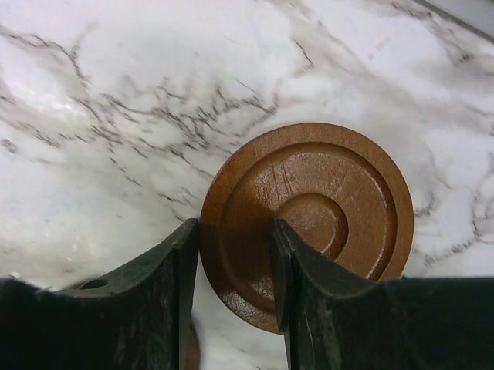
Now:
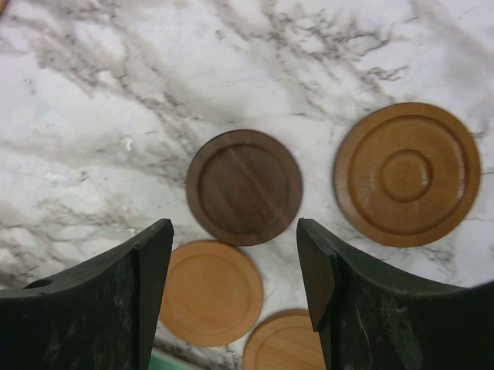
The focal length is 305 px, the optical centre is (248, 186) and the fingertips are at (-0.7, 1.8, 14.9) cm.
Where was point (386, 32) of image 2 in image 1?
[270, 95]
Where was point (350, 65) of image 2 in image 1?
[228, 153]
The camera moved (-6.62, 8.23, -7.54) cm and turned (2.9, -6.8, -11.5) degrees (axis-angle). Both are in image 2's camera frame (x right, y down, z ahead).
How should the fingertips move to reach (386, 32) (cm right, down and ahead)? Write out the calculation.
Same point in image 1: (270, 95)
Lens distortion: small
Corrected for the turn = (270, 95) rotated by (-2.9, 6.8, 11.5) degrees = (323, 120)
Shift in y = 120 - 32 = 88 px
Pixels from centre = 120 - 186 = -66 px
Depth = (focal length · move down - pixels from centre · move ahead) / shift = (305 · 8.23 - (-66) · (-7.54)) / 88 = (2510.15 - 497.64) / 88 = 2012.51 / 88 = 22.9 cm
Right of the camera ≈ 10.5 cm
Down from the camera ≈ -11.8 cm
From the fingertips = (right, down, depth) - fingertips = (10.5, -11.8, 22.9) - (-0.7, 1.8, 14.9) = (11.2, -13.6, 8.0) cm
Between the fingers? no
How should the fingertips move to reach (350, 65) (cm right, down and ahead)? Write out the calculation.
Same point in image 1: (228, 153)
Lens distortion: small
Corrected for the turn = (228, 153) rotated by (-2.9, 6.8, 11.5) degrees = (269, 169)
Shift in y = 169 - 65 = 104 px
Pixels from centre = 169 - 186 = -17 px
Depth = (focal length · move down - pixels from centre · move ahead) / shift = (305 · 8.23 - (-17) · (-7.54)) / 104 = (2510.15 - 128.18) / 104 = 2381.97 / 104 = 22.9 cm
Right of the camera = (x - centre x) · depth / focal length = (350 - 248) · 22.9 / 305 = 7.7 cm
Down from the camera = (y - centre y) · depth / focal length = (65 - 186) · 22.9 / 305 = -9.1 cm
From the fingertips = (right, down, depth) - fingertips = (7.7, -9.1, 22.9) - (-0.7, 1.8, 14.9) = (8.4, -10.9, 8.0) cm
Between the fingers? no
